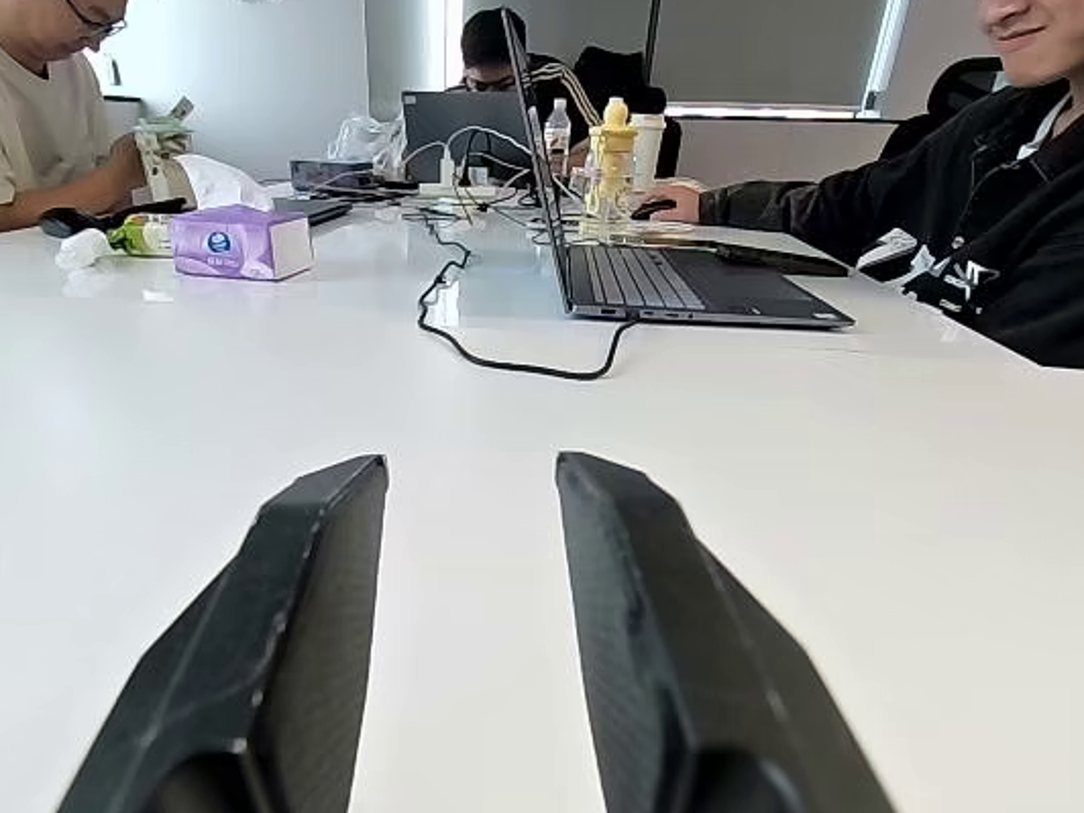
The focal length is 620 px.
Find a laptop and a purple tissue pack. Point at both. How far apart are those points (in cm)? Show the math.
Laptop: pixel (608, 282), depth ≈ 69.3 cm
Purple tissue pack: pixel (231, 241), depth ≈ 66.6 cm
Gap in the image plane ≈ 41.3 cm
Depth gap = 69.3 - 66.6 = 2.7 cm
Distance = √(gap in the image plane² + depth gap²) = √(41.3² + 2.7²) = 41.4 cm
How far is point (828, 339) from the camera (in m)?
0.56
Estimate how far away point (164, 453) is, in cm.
33.8
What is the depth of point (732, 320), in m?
0.59
